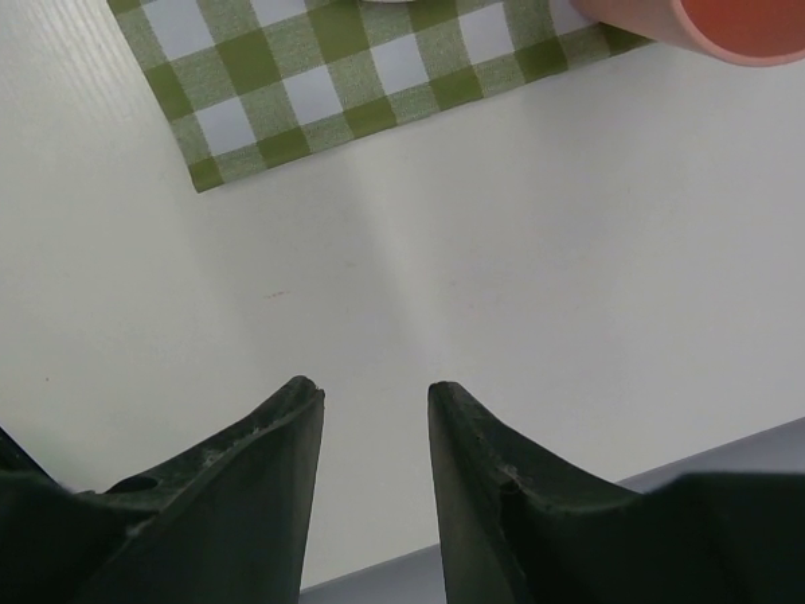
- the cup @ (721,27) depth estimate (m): 0.213
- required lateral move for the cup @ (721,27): right
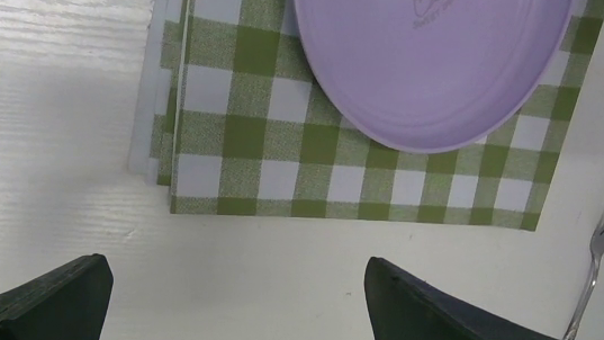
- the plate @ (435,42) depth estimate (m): 0.277
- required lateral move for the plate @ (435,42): right
